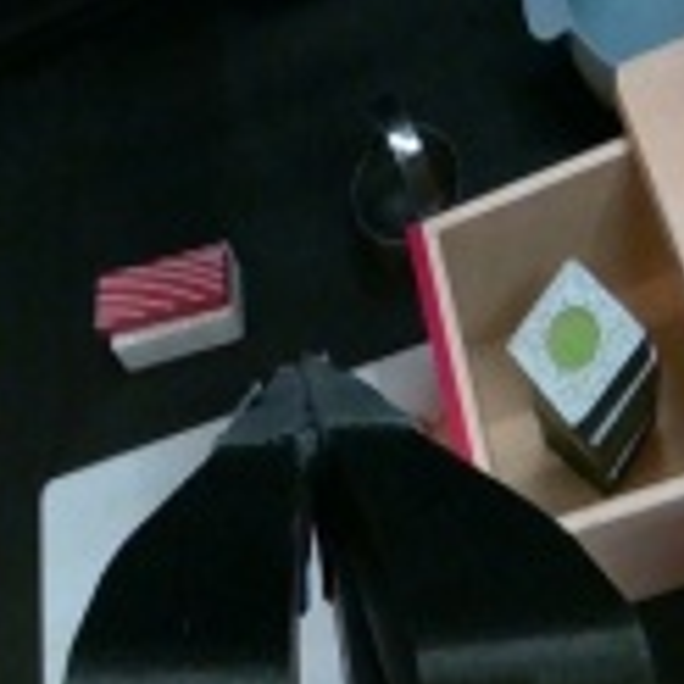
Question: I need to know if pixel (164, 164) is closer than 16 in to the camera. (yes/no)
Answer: no

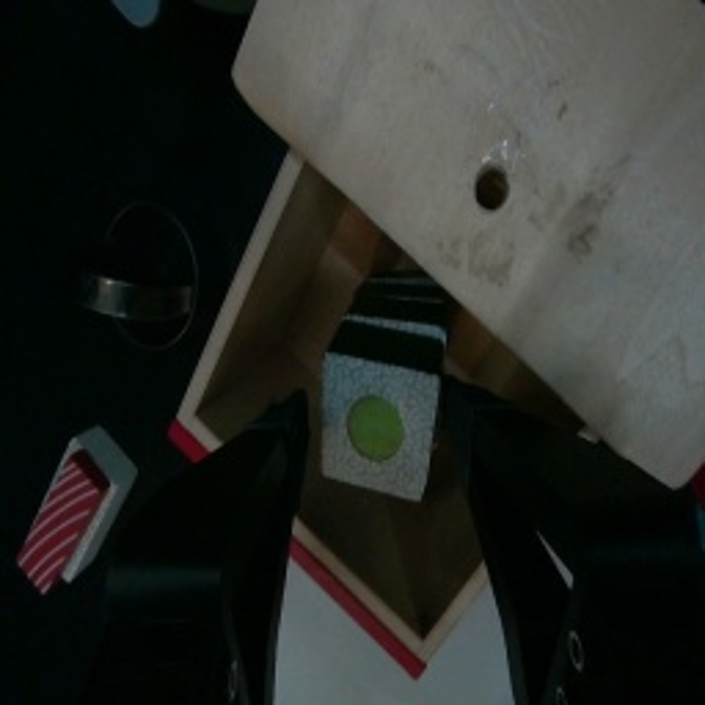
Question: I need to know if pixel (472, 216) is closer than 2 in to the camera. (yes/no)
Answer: no

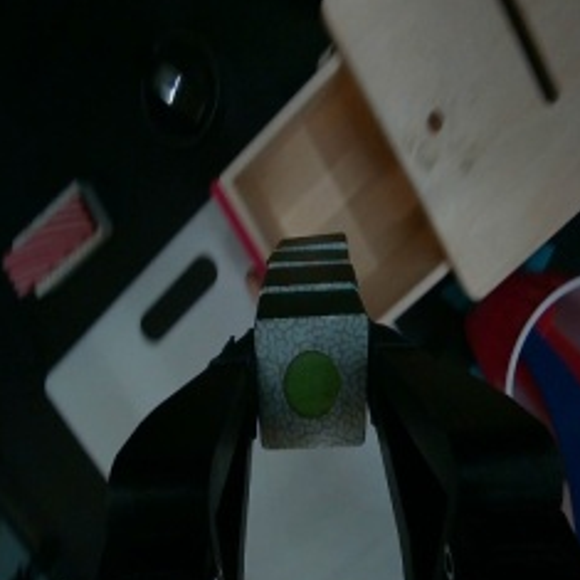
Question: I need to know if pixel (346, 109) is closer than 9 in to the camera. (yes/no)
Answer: no

